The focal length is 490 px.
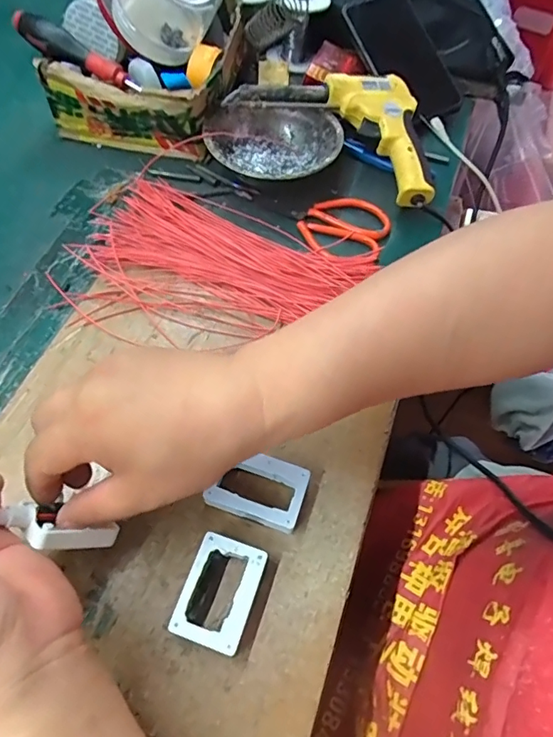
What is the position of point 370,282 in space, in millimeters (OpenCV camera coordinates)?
(51, -47, 268)

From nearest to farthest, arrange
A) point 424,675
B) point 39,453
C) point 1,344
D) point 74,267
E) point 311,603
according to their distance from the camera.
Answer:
point 39,453, point 311,603, point 424,675, point 1,344, point 74,267

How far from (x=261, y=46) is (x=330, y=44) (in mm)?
83

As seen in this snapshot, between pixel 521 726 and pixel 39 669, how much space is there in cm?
20.0

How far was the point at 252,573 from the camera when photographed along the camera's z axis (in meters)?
0.285

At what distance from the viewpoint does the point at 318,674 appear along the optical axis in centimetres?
27.3

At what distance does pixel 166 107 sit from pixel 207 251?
0.145 metres

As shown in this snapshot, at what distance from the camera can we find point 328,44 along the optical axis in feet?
1.795

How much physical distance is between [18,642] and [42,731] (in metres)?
0.034

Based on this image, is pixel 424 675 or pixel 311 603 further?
pixel 424 675

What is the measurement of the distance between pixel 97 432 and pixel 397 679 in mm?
268

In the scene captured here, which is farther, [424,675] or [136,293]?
[136,293]

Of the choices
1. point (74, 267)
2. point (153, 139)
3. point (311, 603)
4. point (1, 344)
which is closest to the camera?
point (311, 603)

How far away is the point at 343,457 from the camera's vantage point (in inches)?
13.34

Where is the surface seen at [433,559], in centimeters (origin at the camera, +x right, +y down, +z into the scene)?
(12.4, 15.0, 38.4)

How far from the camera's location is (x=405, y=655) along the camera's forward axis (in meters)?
0.337

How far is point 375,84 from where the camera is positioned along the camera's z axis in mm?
481

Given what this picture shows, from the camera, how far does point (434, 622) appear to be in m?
0.343

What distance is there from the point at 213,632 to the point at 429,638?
0.535ft

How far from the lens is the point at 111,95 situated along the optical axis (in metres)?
0.442

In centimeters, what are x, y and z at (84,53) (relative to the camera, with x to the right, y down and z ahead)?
(-17.4, -28.5, 44.2)

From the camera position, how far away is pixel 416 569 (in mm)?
383

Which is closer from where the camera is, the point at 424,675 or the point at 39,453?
the point at 39,453
